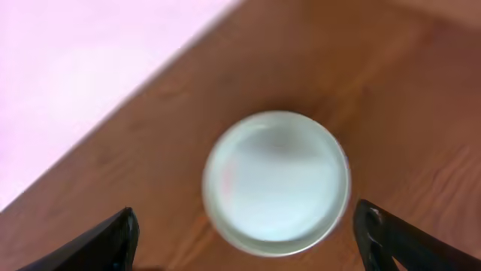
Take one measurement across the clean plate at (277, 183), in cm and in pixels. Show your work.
Actual size ~ 20.2 cm
Opposite edges: (201, 184), (349, 184)
Size in the image = 349 - 201 = 148 px
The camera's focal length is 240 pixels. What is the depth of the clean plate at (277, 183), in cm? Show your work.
Distance = focal length * actual size / size in the image = 240 * 20.2 / 148 = 32.8 cm
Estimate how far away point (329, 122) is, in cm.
33.1
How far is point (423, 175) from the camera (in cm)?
26.7
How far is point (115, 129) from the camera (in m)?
0.491
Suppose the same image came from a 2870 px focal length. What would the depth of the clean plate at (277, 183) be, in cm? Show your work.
Distance = focal length * actual size / size in the image = 2870 * 20.2 / 148 = 391.7 cm
